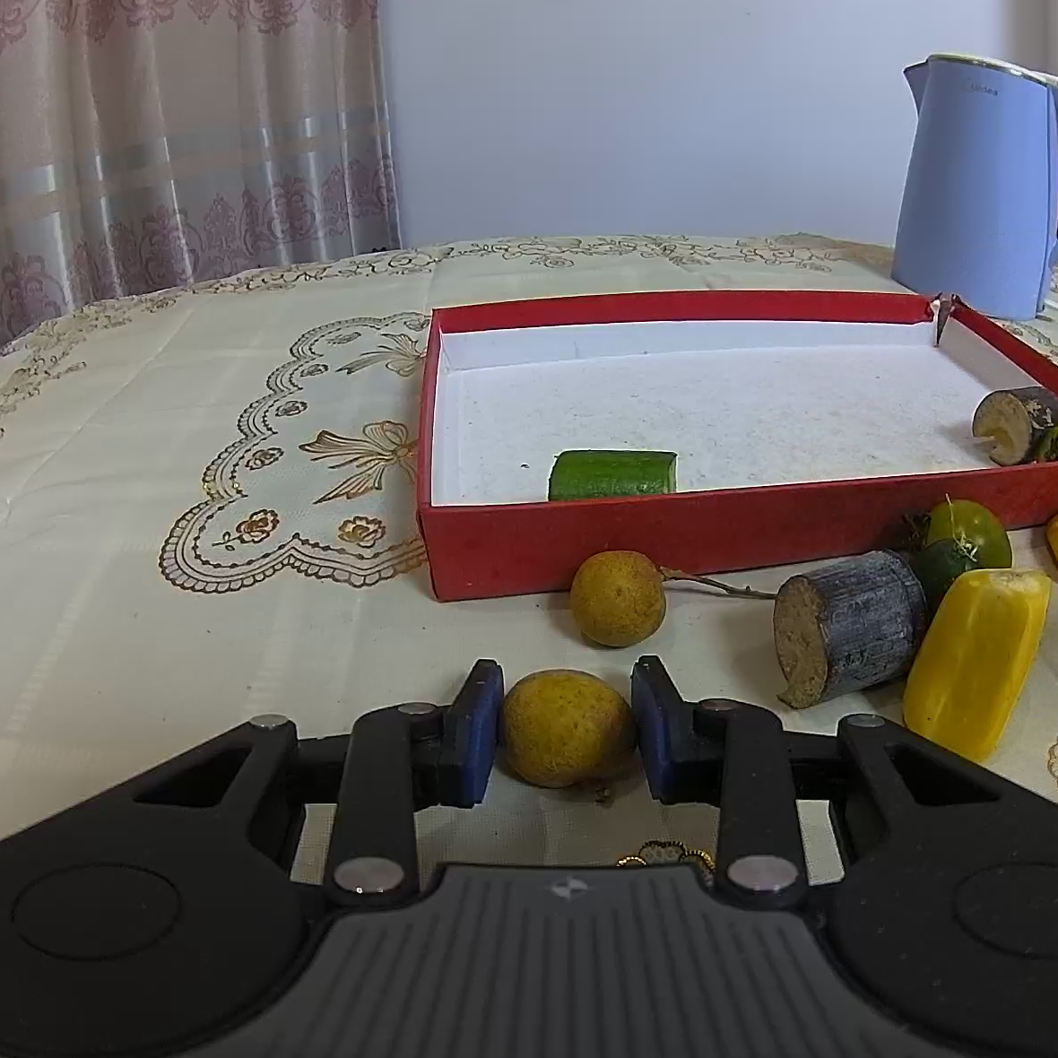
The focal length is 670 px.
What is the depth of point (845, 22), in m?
0.847
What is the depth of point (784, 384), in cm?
32.9
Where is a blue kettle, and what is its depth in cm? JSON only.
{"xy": [978, 238], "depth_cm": 46.1}
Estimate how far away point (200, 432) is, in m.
0.305
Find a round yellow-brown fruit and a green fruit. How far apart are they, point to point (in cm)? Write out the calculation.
Round yellow-brown fruit: at (570, 727), depth ~ 13.0 cm
Green fruit: at (964, 521), depth ~ 18.2 cm
Offset across the image ~ 12.9 cm
Depth offset = 18.2 - 13.0 = 5.2 cm
Total distance = sqrt(offset across the image**2 + depth offset**2) = sqrt(12.9**2 + 5.2**2) = 13.9 cm
